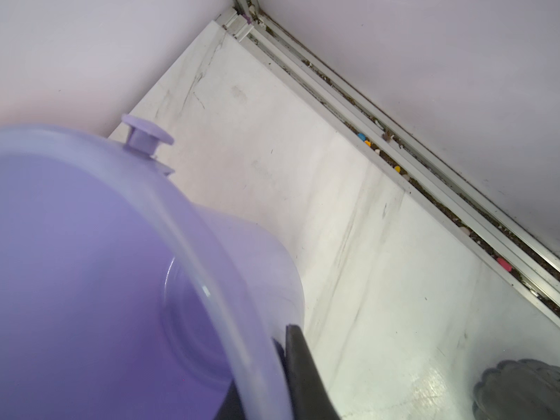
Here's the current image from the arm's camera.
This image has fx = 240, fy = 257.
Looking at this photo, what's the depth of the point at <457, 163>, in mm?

approximately 301 mm

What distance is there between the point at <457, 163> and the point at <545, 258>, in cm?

approximately 12.8 cm

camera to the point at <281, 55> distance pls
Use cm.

approximately 36.8 cm

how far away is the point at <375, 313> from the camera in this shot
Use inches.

approximately 10.7 in

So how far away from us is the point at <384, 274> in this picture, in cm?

approximately 27.6 cm

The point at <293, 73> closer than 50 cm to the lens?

yes

